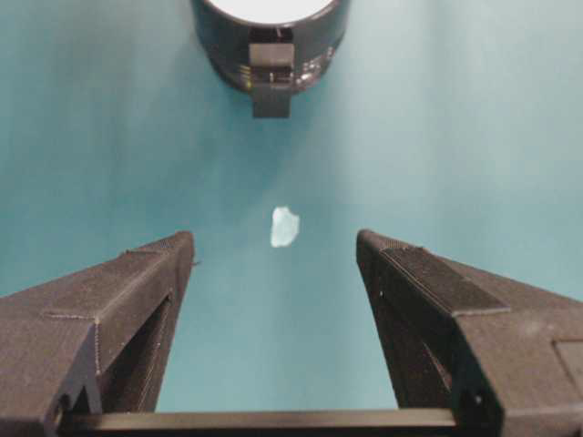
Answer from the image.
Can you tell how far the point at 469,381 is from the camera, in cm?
8.8 cm
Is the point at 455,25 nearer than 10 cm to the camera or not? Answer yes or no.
no
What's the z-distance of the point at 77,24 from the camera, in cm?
28.5 cm
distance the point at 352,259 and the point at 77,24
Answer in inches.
7.0 in
